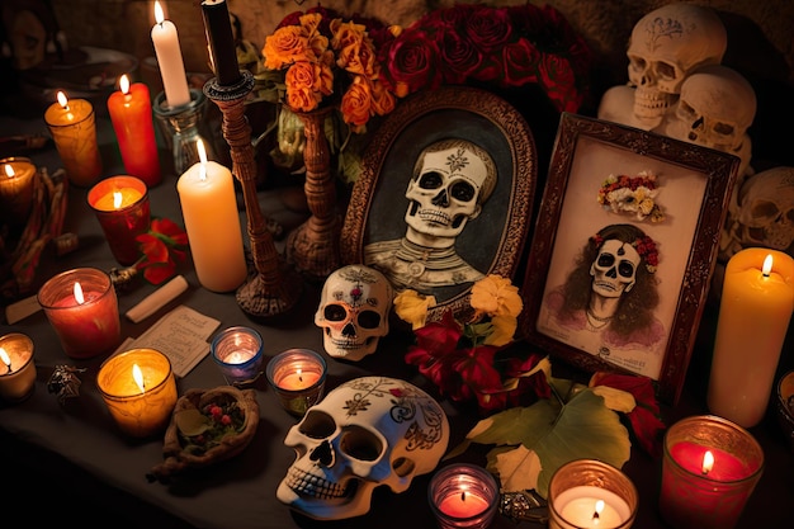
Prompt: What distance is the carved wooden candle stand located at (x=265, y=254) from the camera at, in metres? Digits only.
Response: 1.159

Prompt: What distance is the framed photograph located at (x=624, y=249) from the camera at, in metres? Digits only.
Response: 1.075

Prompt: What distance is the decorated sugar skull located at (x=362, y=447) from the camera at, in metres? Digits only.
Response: 1.022

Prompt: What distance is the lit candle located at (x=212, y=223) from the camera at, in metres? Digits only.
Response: 1.182

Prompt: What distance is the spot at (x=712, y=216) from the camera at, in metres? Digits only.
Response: 1.030

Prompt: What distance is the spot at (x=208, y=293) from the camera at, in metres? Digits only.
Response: 1.234

